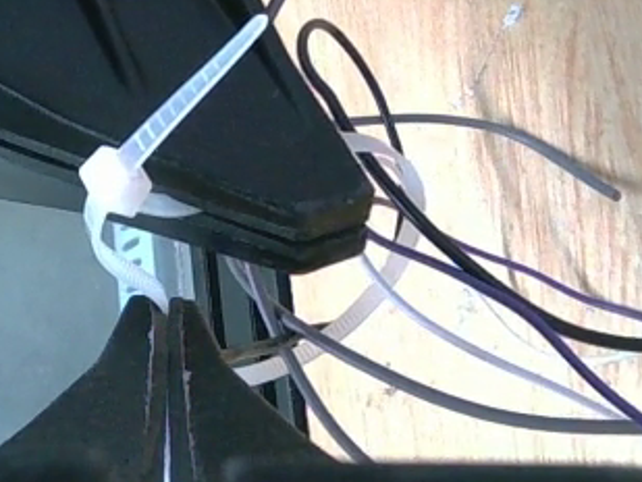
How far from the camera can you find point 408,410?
0.269 m

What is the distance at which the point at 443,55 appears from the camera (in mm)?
265

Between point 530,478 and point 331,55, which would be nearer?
point 530,478

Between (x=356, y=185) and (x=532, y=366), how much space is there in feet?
0.464

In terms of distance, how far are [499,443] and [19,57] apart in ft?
0.584

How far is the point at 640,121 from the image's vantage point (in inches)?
8.50

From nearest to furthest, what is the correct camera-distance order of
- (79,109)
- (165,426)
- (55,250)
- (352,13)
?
(165,426) → (79,109) → (352,13) → (55,250)

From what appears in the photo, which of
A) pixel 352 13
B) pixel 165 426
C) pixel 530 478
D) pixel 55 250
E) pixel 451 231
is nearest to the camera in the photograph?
pixel 530 478

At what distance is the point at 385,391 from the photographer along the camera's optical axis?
0.276 m

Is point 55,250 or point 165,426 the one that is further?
point 55,250

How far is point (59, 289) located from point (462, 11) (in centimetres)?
31.6

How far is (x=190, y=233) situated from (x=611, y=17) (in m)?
0.153

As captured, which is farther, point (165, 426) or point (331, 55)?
point (331, 55)

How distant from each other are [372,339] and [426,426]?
35mm

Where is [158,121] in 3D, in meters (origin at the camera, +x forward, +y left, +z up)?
(0.113, 0.023, 0.017)

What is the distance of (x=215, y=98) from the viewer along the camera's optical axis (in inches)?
4.64

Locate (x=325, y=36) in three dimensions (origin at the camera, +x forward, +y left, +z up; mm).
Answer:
(309, -1, 77)

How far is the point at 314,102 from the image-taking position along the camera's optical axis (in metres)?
0.120

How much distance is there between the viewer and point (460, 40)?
0.853 feet

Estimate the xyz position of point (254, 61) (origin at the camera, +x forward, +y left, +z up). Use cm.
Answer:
(12.3, 1.0, 2.7)

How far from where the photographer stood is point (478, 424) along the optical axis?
0.813 ft

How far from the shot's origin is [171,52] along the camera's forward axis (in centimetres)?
12.4
